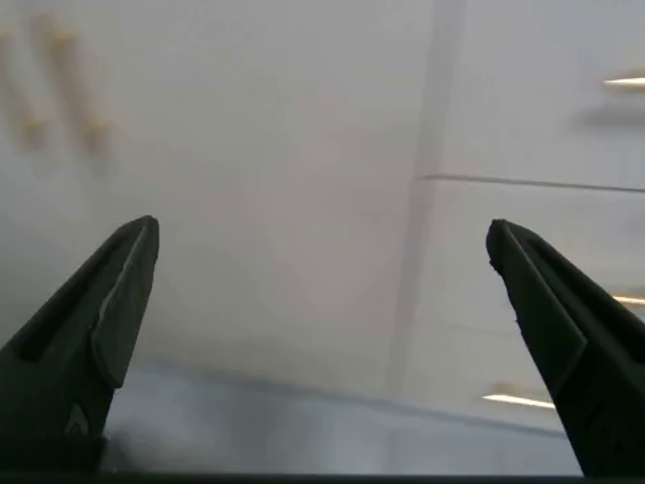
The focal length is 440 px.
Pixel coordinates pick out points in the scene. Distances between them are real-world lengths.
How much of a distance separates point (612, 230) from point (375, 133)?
0.922 ft

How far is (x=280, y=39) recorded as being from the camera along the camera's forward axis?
0.393 m

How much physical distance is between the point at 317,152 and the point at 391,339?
347 millimetres

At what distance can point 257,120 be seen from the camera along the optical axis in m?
0.455

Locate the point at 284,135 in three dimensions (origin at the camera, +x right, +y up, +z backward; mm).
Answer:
(-42, 113, -464)

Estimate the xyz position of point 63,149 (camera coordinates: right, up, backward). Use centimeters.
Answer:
(-31.2, 11.1, -50.7)

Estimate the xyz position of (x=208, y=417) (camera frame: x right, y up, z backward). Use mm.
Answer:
(-212, -326, -802)

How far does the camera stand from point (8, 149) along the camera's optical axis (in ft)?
1.672

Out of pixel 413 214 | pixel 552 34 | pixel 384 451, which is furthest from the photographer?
pixel 384 451

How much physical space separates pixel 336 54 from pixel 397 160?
0.418 ft

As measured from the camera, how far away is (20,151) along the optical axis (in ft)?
1.669

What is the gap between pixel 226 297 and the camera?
0.670 metres

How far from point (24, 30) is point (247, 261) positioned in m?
0.360

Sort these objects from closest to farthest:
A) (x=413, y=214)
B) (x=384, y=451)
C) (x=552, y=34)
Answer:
(x=552, y=34) < (x=413, y=214) < (x=384, y=451)

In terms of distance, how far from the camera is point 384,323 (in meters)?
0.664

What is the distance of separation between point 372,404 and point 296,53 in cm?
63.7

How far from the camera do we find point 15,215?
58.8 cm

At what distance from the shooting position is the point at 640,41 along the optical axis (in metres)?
0.366

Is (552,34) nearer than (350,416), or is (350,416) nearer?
(552,34)

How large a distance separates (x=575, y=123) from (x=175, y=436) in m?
0.767

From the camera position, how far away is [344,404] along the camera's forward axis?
815mm

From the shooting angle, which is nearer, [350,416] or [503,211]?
[503,211]

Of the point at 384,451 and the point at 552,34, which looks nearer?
the point at 552,34
